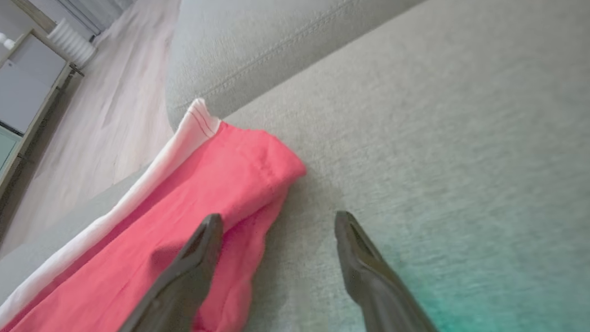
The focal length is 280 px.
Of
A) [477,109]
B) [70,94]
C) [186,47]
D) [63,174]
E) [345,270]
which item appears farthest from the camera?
[70,94]

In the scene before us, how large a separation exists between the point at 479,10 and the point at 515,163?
0.106m

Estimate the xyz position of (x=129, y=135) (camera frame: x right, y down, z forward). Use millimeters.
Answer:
(-750, -140, 1231)

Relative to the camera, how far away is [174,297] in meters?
0.066

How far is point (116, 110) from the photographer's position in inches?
58.96

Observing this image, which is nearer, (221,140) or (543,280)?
(543,280)

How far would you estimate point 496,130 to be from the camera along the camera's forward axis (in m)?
0.114

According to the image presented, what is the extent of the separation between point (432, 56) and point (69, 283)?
25.0 centimetres

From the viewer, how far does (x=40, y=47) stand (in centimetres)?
210.1

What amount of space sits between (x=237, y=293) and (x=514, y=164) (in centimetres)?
11.3

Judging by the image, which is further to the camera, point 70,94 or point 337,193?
point 70,94

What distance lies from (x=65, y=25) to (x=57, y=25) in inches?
2.48

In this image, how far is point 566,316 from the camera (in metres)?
0.073

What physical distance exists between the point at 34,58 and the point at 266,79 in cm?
266.4

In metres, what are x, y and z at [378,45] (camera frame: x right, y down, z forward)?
(0.054, -0.077, 0.194)

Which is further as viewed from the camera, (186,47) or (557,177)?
(186,47)

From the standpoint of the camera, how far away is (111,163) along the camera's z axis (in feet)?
3.873

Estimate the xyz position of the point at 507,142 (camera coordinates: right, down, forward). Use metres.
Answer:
(0.079, -0.008, 0.109)

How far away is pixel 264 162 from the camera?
0.129 metres

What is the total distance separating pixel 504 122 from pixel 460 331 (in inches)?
3.19

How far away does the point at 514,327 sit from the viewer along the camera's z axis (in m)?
0.076

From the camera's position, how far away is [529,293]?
0.079 metres

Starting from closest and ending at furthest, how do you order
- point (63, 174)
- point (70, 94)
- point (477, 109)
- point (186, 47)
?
point (477, 109)
point (186, 47)
point (63, 174)
point (70, 94)
